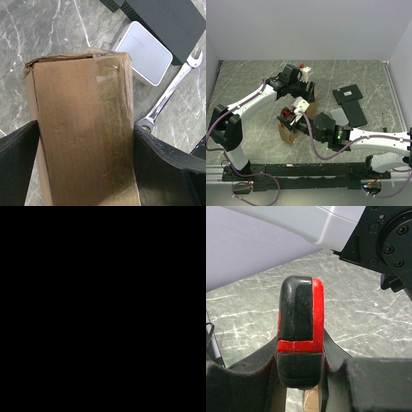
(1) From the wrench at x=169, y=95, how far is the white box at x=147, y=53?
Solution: 104mm.
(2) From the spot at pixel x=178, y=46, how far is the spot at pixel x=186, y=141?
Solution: 205mm.
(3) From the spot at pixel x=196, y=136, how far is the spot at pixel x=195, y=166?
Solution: 401mm.
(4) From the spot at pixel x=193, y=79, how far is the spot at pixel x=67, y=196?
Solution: 375mm.
